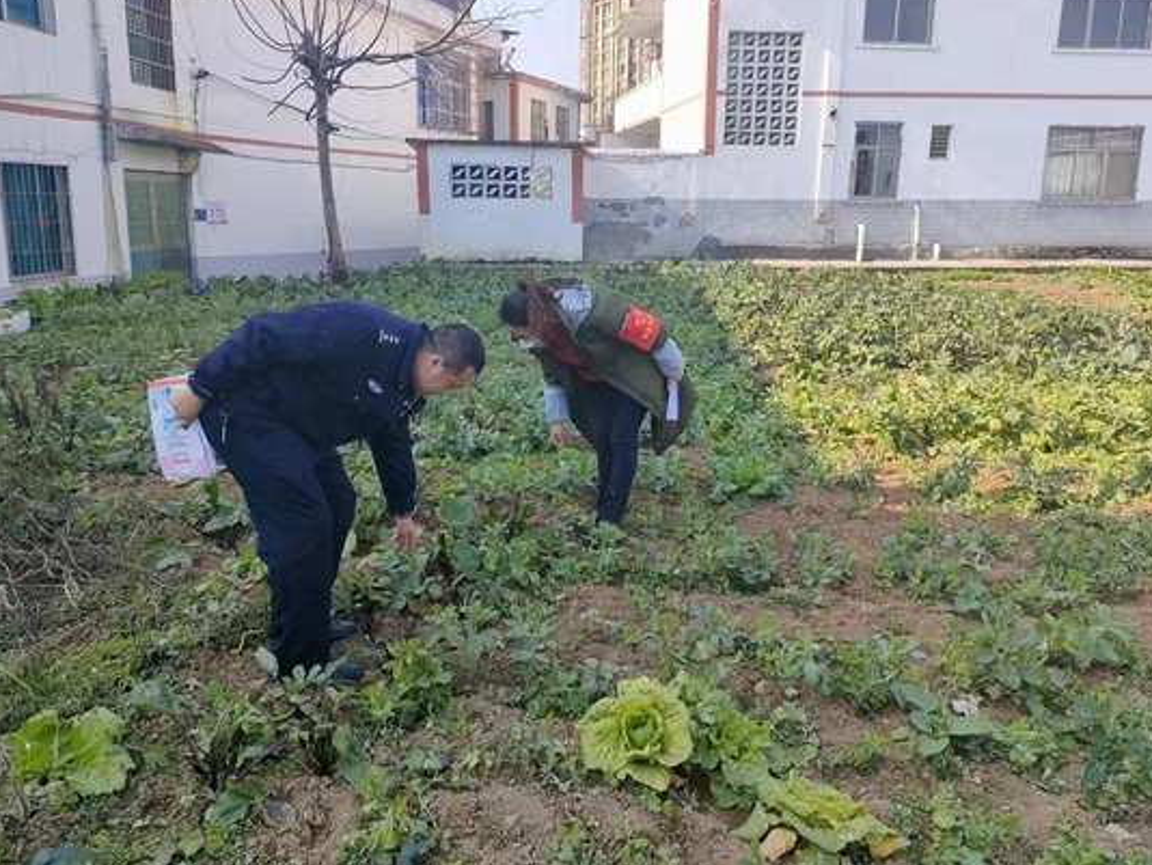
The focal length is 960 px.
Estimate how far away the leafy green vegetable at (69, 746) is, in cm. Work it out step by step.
Endpoints: (9, 753), (129, 753)
Actual size ≈ 33.4 cm
Apparent size = 129 − 9 = 120 px
Distance from the camera = focal length × actual size ÷ apparent size = 960 × 33.4 ÷ 120 = 267.2 cm
